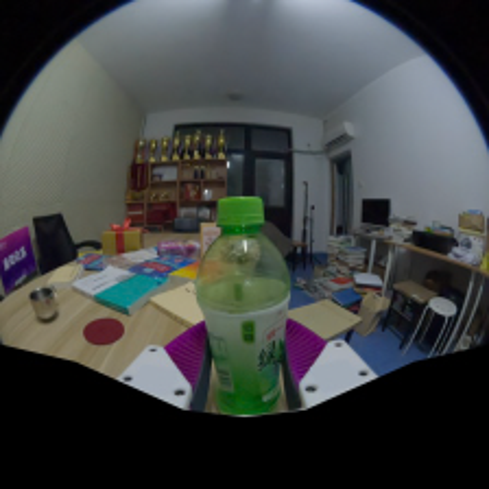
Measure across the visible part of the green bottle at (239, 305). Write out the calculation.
Physical size ≈ 4.7 cm
Opposite edges: (199, 305), (287, 305)
Size in pixels = 287 - 199 = 88 px
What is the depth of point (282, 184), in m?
3.39
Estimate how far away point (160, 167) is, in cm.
284.7
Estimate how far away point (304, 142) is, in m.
3.29
